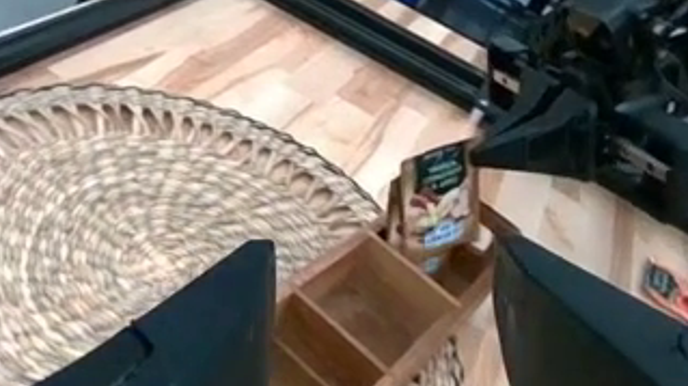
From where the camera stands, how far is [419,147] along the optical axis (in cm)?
64.3

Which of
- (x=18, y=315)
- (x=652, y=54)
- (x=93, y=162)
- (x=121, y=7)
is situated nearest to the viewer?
(x=18, y=315)

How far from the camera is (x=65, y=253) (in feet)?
1.28

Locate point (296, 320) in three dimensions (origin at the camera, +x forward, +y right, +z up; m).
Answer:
(0.372, -0.025, -0.066)

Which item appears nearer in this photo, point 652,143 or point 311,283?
point 311,283

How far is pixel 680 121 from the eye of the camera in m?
0.41

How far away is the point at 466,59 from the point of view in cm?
81.7

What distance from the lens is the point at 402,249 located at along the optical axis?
16.93 inches

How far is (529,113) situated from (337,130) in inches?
7.97

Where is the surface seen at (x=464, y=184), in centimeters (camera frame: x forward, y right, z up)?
(43.8, 7.5, 0.6)

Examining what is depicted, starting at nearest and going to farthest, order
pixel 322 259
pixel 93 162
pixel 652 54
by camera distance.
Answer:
pixel 322 259 < pixel 652 54 < pixel 93 162

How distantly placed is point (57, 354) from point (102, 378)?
31.0 cm

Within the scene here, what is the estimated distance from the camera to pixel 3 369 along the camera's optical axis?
0.33 meters

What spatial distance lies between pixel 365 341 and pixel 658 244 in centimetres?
38.9

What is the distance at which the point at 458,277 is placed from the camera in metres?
0.47

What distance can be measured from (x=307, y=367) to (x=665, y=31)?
0.29 meters

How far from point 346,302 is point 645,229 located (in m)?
0.39

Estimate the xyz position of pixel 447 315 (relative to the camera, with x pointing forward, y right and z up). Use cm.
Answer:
(40.1, 5.8, -6.9)

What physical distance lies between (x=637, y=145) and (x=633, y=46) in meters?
0.06

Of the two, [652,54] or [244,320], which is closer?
[244,320]

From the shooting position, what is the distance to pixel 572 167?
0.46m

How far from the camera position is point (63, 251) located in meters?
0.39

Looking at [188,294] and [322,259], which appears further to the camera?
[322,259]
